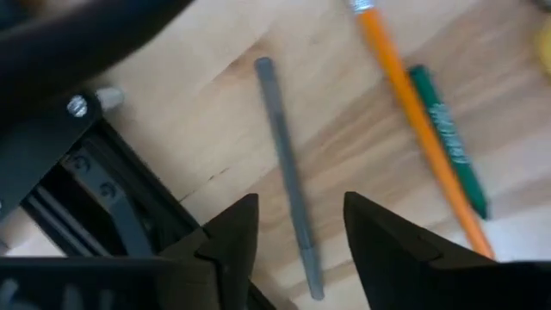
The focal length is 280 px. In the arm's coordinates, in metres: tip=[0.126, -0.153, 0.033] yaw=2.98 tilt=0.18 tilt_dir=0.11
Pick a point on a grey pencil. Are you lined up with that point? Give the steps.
Grey pencil: pixel (288, 173)
Where the gripper would land: (311, 156)
Gap right in the image ≈ -0.013 m
Gap up in the image ≈ -0.012 m
Image right, in the arm's axes = (cos(yaw), sin(yaw)) = (cos(2.98), sin(2.98)) = (-0.987, 0.161)
Image up, in the arm's axes = (-sin(yaw), cos(yaw)) = (-0.161, -0.987)
Move = gap right × image right + gap up × image up = -0.013 × (-0.987, 0.161) + (-0.012) × (-0.161, -0.987) = (0.015, 0.010) m
Goal = tip + move = (0.126, -0.153) + (0.015, 0.010) = (0.141, -0.143) m
Distance to move = √(0.015² + 0.010²) = 0.018 m
Lined up (within 0.02 m)? 0.018 < 0.02, so yes
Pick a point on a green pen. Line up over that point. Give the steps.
Green pen: pixel (448, 142)
Where the gripper would land: (311, 156)
Gap right in the image ≈ 0.067 m
Gap up in the image ≈ 0.014 m
Image right, in the arm's axes = (cos(yaw), sin(yaw)) = (cos(2.98), sin(2.98)) = (-0.987, 0.161)
Image up, in the arm's axes = (-sin(yaw), cos(yaw)) = (-0.161, -0.987)
Move = gap right × image right + gap up × image up = 0.067 × (-0.987, 0.161) + 0.014 × (-0.161, -0.987) = (-0.068, -0.003) m
Goal = tip + move = (0.126, -0.153) + (-0.068, -0.003) = (0.058, -0.156) m
Distance to move = √((-0.068)² + (-0.003)²) = 0.068 m
Lined up before moving (within 0.02 m)? 0.068 ≥ 0.02, so no
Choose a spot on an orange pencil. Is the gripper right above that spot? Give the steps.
Orange pencil: pixel (405, 96)
Where the gripper would land: (311, 156)
Gap right in the image ≈ 0.043 m
Gap up in the image ≈ 0.035 m
Image right, in the arm's axes = (cos(yaw), sin(yaw)) = (cos(2.98), sin(2.98)) = (-0.987, 0.161)
Image up, in the arm's axes = (-sin(yaw), cos(yaw)) = (-0.161, -0.987)
Move = gap right × image right + gap up × image up = 0.043 × (-0.987, 0.161) + 0.035 × (-0.161, -0.987) = (-0.048, -0.028) m
Goal = tip + move = (0.126, -0.153) + (-0.048, -0.028) = (0.078, -0.181) m
Distance to move = √((-0.048)² + (-0.028)²) = 0.056 m
Lined up (within 0.02 m)? 0.056 ≥ 0.02, so no
